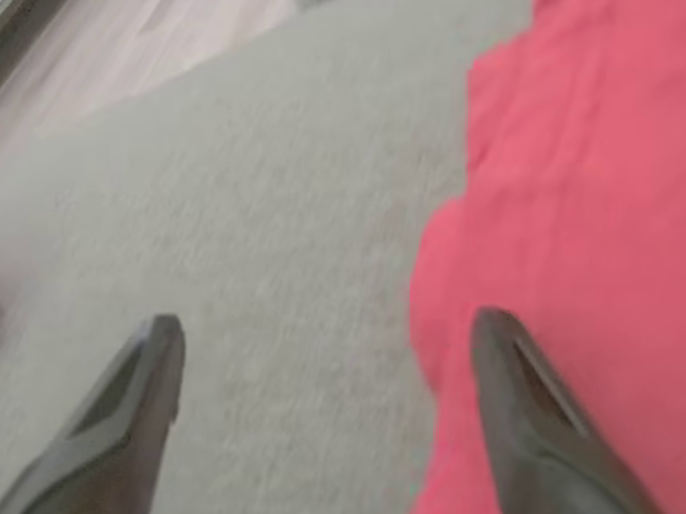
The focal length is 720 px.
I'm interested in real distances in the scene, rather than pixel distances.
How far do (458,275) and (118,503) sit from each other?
6.5cm

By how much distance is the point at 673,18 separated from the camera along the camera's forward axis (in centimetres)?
12.1

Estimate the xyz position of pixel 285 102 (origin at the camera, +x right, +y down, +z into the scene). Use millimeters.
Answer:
(-23, -61, 285)

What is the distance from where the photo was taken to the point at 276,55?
0.328 m

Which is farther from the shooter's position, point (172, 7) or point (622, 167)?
point (172, 7)

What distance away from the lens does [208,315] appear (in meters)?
0.216

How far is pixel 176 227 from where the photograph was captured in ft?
0.870

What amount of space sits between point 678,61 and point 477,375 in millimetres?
63

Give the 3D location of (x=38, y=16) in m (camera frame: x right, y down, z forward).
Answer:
(-1.158, -0.914, 2.700)

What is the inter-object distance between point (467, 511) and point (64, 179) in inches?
13.34

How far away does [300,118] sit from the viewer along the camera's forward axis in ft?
0.871

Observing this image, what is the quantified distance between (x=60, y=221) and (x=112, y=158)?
0.042m

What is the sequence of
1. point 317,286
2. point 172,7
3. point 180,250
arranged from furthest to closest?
1. point 172,7
2. point 180,250
3. point 317,286

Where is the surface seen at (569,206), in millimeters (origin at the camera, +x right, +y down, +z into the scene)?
(35, -8, 113)

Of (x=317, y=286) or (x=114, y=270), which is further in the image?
(x=114, y=270)

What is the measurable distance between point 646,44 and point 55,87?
2069mm

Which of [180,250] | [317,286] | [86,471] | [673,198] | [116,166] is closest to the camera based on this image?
[86,471]

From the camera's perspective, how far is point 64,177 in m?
0.387

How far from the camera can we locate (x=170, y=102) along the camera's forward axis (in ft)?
1.218

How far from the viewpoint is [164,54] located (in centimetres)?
162.6

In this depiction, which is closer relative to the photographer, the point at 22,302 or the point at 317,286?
the point at 317,286

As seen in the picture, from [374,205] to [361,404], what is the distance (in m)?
0.065

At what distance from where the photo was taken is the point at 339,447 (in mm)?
157
